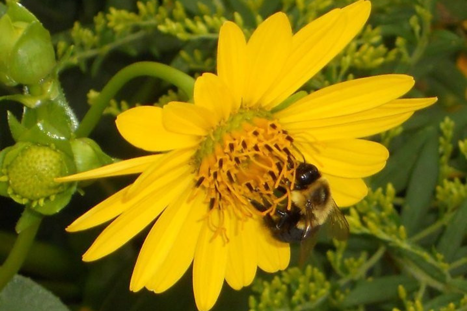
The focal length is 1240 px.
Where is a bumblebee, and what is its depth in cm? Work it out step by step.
Location: (306, 210)
Endpoints: (273, 235), (329, 193)
Span in the image = √((329 − 273)² + (235 − 193)²) = 70 px
Real span ≈ 1.3 cm
Depth = focal length × real span ÷ span in the image = 1240 × 1.3 ÷ 70 = 23.0 cm
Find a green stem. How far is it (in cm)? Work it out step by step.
Location: (126, 77)
Endpoints: (75, 132), (176, 69)
Span in the image = √((176 − 75)² + (132 − 69)²) = 119 px
Real span ≈ 2.0 cm
Depth = focal length × real span ÷ span in the image = 1240 × 2.0 ÷ 119 = 20.8 cm
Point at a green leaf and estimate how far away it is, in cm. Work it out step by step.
Location: (421, 185)
Endpoints: (409, 234), (435, 130)
Span in the image = √((435 − 409)² + (234 − 130)²) = 107 px
Real span ≈ 2.1 cm
Depth = focal length × real span ÷ span in the image = 1240 × 2.1 ÷ 107 = 24.3 cm
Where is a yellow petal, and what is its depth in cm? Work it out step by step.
Location: (358, 121)
Endpoints: (292, 136), (436, 99)
Span in the image = √((436 − 292)² + (136 − 99)²) = 149 px
Real span ≈ 2.5 cm
Depth = focal length × real span ÷ span in the image = 1240 × 2.5 ÷ 149 = 20.8 cm
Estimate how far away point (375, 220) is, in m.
0.236
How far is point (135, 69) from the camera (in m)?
0.203
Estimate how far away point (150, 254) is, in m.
0.204
